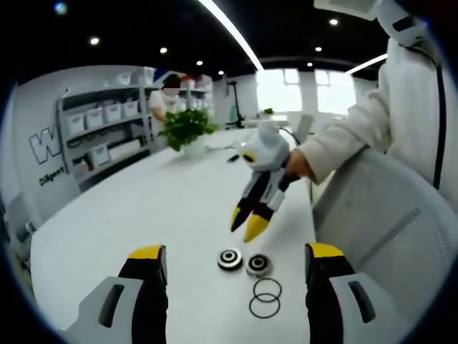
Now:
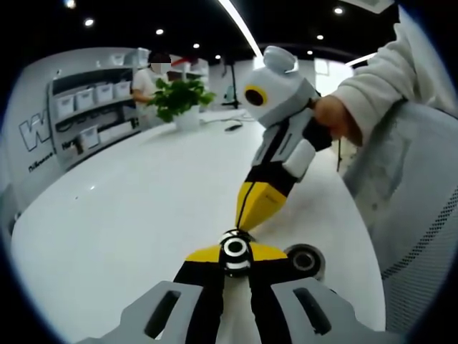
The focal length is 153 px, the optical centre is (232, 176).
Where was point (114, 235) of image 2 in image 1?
hidden
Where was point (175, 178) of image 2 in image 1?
[188, 208]
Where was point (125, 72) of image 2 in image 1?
[132, 90]
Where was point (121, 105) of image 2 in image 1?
[129, 124]
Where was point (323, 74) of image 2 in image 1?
[323, 85]
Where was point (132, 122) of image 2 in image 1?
[140, 140]
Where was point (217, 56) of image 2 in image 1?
[220, 72]
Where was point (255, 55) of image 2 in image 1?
[256, 69]
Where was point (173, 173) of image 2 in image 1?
[186, 203]
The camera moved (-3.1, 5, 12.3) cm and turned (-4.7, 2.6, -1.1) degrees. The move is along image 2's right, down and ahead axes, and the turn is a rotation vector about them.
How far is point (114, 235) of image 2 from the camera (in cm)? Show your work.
In image 1: hidden, so can't triangulate
Depth by eye ≈ 15.6 cm
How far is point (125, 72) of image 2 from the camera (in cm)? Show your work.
In image 1: (132, 90)
Lens distortion: too large to triangulate
Depth by eye ≈ 154.2 cm
